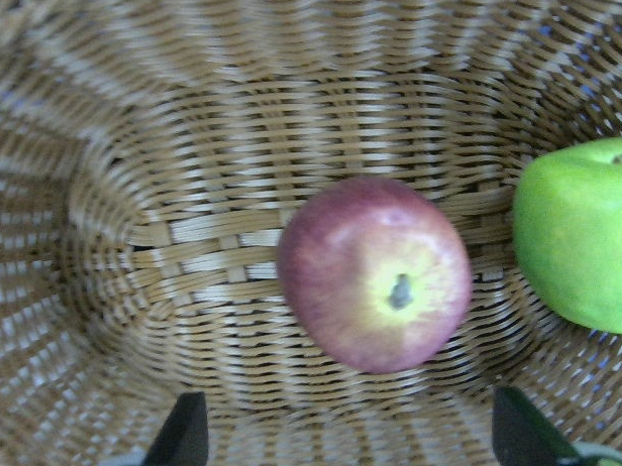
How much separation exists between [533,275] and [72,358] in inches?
8.68

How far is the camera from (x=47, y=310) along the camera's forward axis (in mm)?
227

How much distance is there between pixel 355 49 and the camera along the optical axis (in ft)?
0.69

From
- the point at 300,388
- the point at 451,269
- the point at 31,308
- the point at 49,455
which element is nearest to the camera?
the point at 451,269

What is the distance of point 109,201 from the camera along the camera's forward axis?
0.23 m

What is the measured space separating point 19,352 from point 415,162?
20.3 centimetres

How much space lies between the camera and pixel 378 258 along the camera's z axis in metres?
0.16

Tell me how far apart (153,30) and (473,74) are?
14.6 centimetres

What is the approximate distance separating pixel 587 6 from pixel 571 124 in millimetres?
63

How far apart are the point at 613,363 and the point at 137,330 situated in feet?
0.77

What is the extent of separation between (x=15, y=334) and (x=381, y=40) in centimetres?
21.0

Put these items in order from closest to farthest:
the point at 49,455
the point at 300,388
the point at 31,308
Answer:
the point at 49,455 < the point at 31,308 < the point at 300,388

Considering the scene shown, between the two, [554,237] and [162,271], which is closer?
[554,237]

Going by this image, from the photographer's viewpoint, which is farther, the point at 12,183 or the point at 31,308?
the point at 31,308

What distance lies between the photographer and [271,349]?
23.9 cm

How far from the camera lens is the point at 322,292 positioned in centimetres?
16.7

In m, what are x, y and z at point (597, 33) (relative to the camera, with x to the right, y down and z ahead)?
(0.117, -0.082, 0.191)

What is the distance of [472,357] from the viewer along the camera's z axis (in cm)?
25.4

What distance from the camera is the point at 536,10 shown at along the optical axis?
189 millimetres

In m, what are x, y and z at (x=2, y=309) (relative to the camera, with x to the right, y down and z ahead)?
(-0.137, 0.034, 0.208)

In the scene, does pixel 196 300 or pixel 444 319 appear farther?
pixel 196 300

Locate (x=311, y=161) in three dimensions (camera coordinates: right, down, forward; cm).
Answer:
(0.0, -3.4, 22.6)

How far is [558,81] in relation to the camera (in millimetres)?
218
